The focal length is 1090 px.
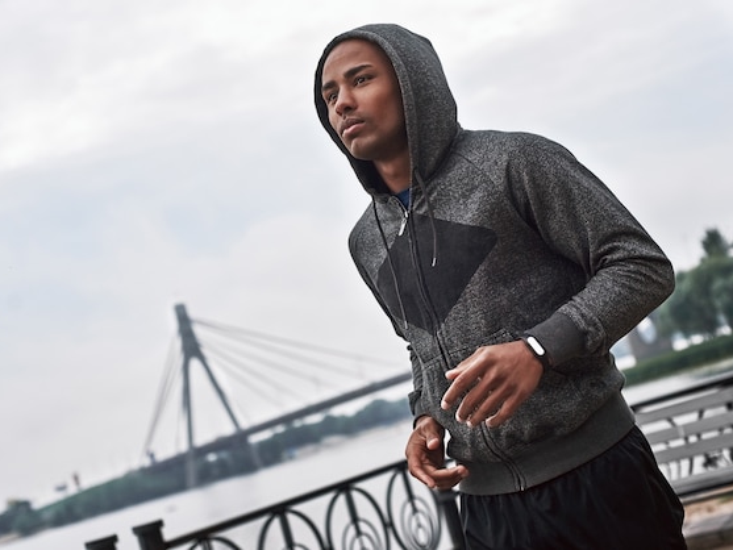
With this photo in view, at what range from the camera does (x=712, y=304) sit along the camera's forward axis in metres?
20.4

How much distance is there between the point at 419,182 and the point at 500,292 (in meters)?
0.15

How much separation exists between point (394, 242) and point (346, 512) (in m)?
3.26

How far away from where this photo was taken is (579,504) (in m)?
1.04

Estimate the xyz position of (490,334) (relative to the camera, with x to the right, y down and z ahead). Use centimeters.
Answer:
(12, 6, 105)

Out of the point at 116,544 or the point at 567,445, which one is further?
the point at 116,544

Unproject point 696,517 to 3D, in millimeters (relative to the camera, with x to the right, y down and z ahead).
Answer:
(1132, 832, 3753)

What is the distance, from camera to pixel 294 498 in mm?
3531

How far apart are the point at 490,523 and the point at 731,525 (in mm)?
2524

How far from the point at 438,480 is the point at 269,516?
255 cm

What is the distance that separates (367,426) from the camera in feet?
106

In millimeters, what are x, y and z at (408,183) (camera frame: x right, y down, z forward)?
(45, -97, 1155)

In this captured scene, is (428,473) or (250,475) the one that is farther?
(250,475)

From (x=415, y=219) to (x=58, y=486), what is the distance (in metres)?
34.8

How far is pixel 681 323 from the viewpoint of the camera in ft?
65.5

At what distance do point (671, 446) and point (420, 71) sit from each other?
3115 mm

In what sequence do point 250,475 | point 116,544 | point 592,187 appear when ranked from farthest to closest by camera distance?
point 250,475, point 116,544, point 592,187

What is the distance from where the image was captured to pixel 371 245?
1.21 meters

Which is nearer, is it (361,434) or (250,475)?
(361,434)

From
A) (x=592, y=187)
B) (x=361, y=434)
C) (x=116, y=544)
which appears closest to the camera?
(x=592, y=187)

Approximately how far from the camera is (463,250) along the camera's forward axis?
1064 millimetres

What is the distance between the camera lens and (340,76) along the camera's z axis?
1.10 meters

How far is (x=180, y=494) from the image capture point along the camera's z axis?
130ft
